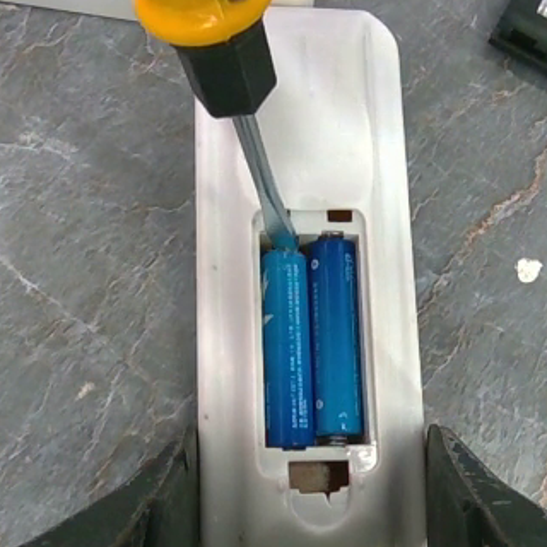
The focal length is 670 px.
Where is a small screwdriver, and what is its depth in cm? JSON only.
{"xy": [200, 0], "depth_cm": 8.6}
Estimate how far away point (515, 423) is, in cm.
16.4
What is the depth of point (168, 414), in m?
0.15
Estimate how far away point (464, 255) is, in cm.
17.0
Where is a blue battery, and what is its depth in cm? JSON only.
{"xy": [332, 257], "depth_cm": 14.6}
